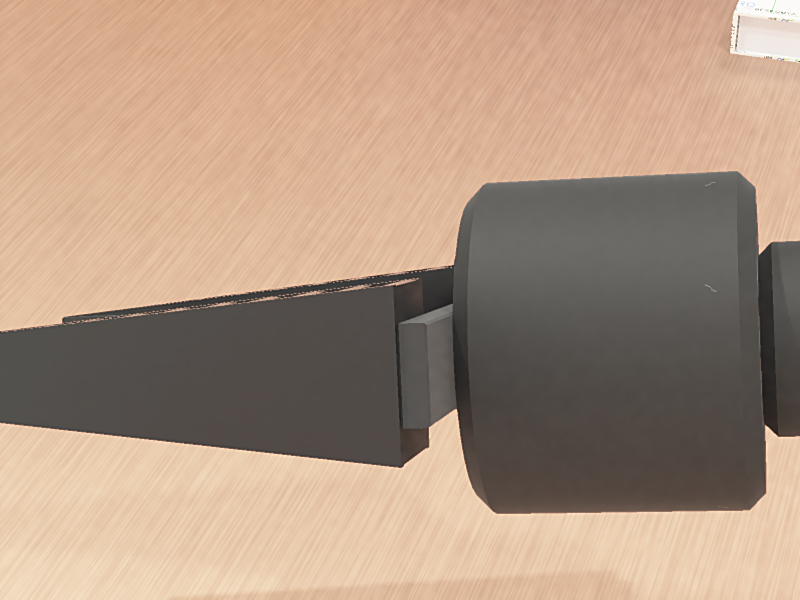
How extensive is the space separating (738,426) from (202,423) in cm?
11.0

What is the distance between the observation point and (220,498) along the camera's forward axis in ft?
1.831

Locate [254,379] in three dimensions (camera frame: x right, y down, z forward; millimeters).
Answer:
(-29, 16, 391)

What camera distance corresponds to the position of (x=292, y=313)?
1.266ft

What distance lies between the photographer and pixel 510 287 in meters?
0.402

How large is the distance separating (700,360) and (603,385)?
2.0cm

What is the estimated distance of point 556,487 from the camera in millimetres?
413

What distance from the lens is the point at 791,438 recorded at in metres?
0.582

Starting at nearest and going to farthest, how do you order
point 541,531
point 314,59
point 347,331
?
point 347,331 → point 541,531 → point 314,59

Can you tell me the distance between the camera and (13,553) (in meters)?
0.538

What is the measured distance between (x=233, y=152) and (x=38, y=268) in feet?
0.336

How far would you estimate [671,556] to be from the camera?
1.762ft

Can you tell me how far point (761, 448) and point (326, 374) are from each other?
93 millimetres

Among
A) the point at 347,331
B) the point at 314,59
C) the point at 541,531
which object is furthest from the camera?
the point at 314,59

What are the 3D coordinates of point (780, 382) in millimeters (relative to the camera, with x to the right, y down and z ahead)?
(80, 17, 406)

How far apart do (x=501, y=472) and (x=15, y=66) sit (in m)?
0.442

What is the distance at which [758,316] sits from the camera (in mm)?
395

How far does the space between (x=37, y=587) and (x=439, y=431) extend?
0.131m

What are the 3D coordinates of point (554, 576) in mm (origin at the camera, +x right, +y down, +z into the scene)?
(42, 76, 530)

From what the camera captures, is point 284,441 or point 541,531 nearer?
point 284,441

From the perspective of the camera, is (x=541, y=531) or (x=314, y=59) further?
(x=314, y=59)

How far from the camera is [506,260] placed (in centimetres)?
40.5
